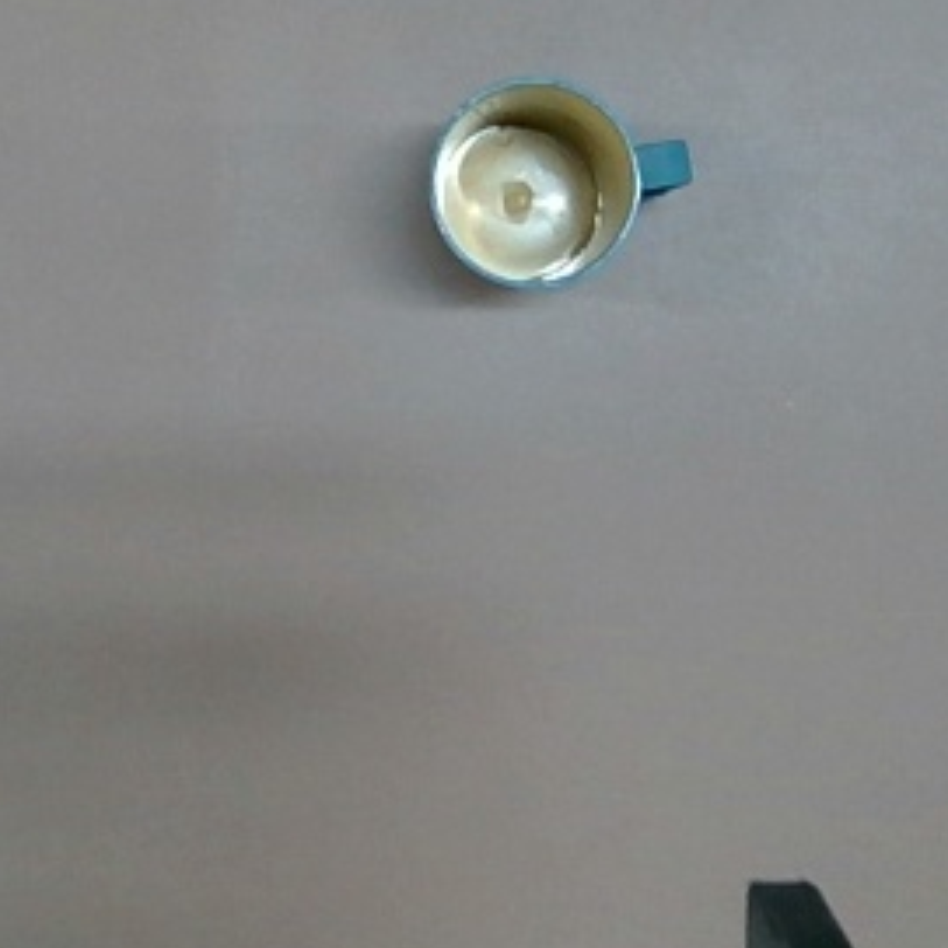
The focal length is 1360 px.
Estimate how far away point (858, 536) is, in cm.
63.2
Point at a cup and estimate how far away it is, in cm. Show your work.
Pixel: (543, 183)
Opposite edges: (471, 98), (614, 247)
Size in the image = √((614 − 471)² + (247 − 98)²) = 207 px
True size ≈ 8.7 cm
Distance = focal length × true size ÷ size in the image = 1360 × 8.7 ÷ 207 = 57.2 cm
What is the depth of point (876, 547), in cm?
63.2
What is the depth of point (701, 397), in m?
0.626
